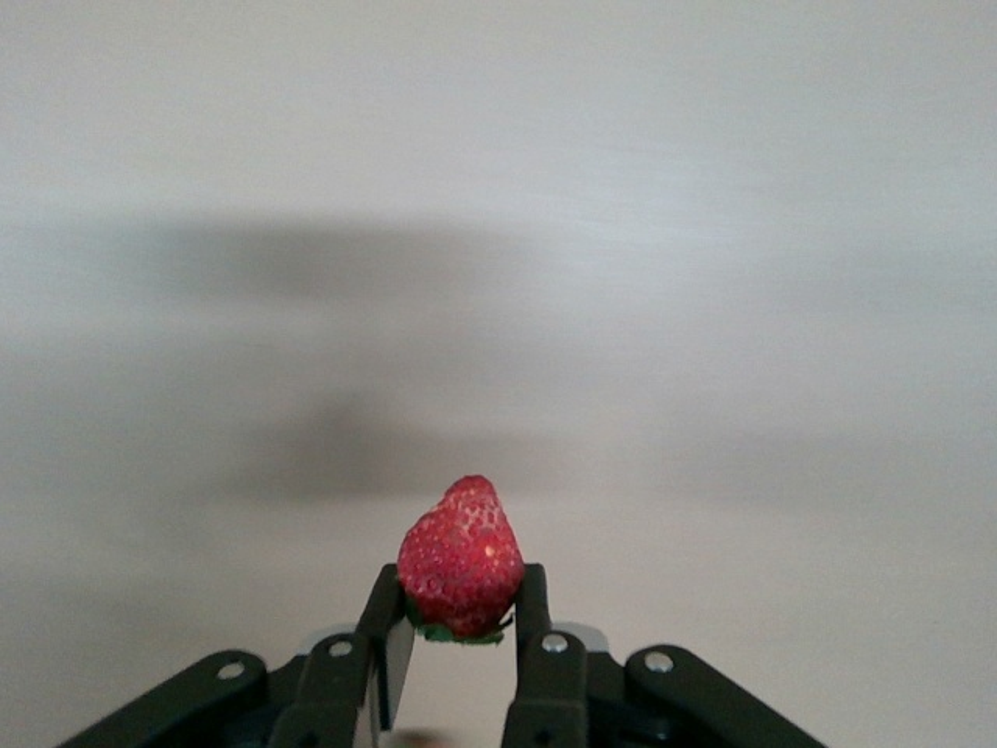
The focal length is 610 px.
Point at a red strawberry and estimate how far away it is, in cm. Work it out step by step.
Position in the image: (461, 569)
Endpoints: (434, 507), (490, 632)
Size in pixels = √((490 - 434)² + (632 - 507)²) = 137 px
Actual size ≈ 3.4 cm
Distance from the camera = focal length · actual size / size in pixels = 610 · 3.4 / 137 = 15.1 cm
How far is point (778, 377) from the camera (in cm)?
27.6
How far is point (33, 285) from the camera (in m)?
0.249
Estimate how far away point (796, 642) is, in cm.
30.7
